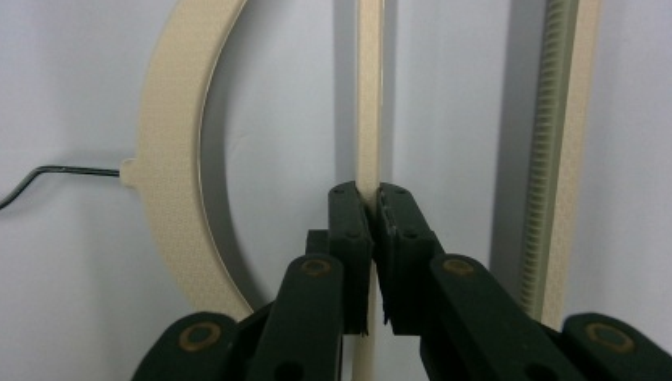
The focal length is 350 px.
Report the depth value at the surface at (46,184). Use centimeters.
11.7 centimetres.
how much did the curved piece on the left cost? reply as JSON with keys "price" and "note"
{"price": null, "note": "can't tell the price from a photo"}
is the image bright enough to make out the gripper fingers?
Yes, the lighting is good enough to see the dark fingers clearly against the pale background.
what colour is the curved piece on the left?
Beige / tan
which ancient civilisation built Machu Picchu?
The Inca
